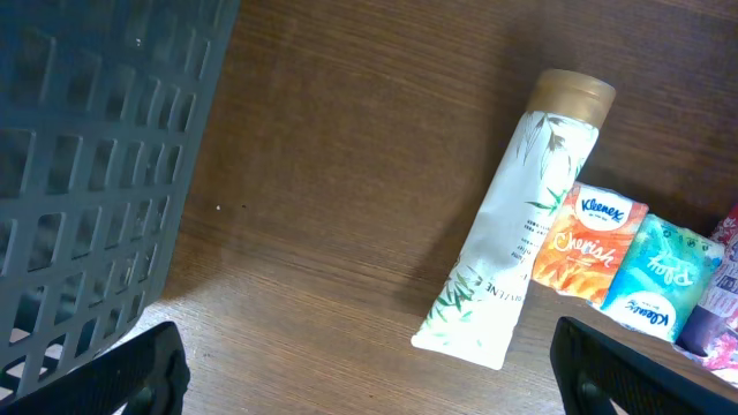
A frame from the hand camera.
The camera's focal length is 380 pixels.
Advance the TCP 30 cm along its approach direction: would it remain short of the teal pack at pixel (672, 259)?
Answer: no
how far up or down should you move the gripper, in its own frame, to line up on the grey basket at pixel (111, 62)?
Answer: In the end effector's frame, the vertical correction needed to align with the grey basket at pixel (111, 62) is 5.7 cm up.
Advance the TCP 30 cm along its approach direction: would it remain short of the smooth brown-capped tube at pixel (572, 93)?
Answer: no
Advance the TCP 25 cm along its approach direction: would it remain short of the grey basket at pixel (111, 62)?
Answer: no
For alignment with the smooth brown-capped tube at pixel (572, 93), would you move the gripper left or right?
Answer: Right, as far as I can tell.
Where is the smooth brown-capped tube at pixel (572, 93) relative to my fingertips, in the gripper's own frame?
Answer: Move the gripper 12.6 cm to the right, 3.4 cm up and 16.8 cm forward.
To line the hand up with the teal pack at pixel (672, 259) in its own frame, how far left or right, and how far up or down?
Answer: In the gripper's frame, pointing the fingers straight at the teal pack at pixel (672, 259) calls for a shift of 20.0 cm to the right and 6.6 cm down.
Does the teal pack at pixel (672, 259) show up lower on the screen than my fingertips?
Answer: No.
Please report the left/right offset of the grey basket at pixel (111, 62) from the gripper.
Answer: 12.0 cm to the left, roughly.
